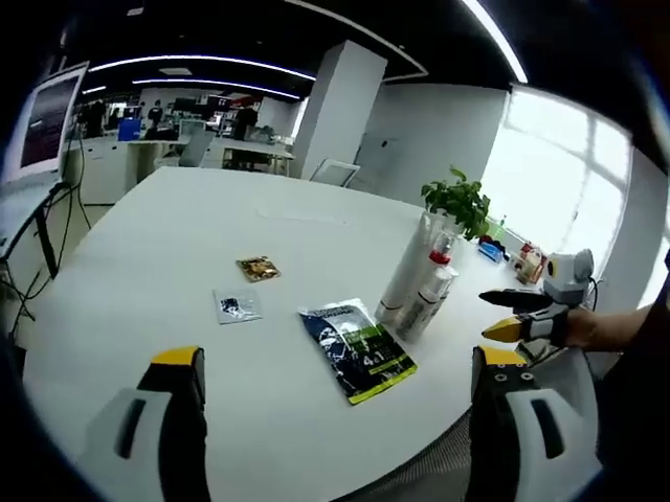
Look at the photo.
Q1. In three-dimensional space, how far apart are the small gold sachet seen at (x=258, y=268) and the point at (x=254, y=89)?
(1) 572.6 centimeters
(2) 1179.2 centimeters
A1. (1)

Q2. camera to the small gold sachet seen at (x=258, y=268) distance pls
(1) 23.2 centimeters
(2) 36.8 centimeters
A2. (2)

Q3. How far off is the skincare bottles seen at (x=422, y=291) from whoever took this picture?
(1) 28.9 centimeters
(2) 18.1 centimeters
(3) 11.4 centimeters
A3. (1)

